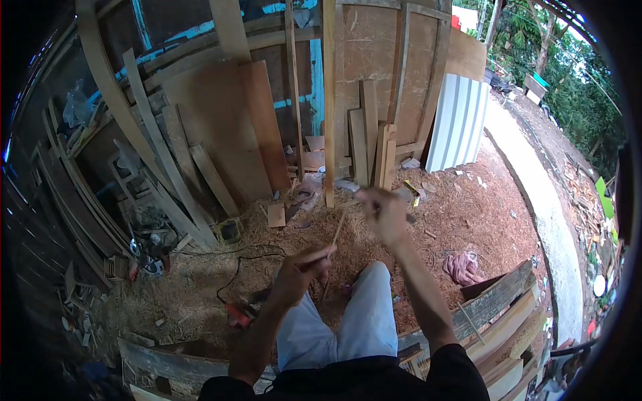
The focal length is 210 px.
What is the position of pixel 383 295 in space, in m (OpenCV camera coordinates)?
(0.205, 0.328, 0.574)

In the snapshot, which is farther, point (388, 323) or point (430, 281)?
point (388, 323)

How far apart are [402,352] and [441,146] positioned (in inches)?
57.01

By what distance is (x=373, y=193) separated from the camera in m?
0.356

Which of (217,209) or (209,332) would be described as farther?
(217,209)

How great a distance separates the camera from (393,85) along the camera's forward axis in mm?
1000

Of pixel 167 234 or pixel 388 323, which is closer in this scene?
pixel 388 323

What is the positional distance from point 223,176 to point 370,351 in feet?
3.514

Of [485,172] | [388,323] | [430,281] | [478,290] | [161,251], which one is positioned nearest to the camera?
[430,281]

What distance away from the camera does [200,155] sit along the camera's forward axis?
91.7cm

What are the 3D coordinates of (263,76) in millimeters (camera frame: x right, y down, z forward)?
(-247, -521, 784)

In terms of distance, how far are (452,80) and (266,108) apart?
1.265 m

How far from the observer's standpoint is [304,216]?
1.273 metres

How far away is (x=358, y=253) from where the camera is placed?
1.169 metres

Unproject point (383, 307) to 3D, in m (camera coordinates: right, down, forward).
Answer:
(0.194, 0.344, 0.527)

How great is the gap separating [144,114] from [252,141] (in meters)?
0.615

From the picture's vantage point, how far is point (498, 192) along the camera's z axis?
142.6 centimetres

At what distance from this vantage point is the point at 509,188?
1.464m

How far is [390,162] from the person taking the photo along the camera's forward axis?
114.1cm

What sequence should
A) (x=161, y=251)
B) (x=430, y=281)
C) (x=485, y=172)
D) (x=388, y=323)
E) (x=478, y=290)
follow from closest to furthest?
(x=430, y=281) → (x=388, y=323) → (x=478, y=290) → (x=161, y=251) → (x=485, y=172)

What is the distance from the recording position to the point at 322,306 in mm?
1003

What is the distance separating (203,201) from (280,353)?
37.96 inches

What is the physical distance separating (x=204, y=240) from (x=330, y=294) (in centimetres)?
81.7
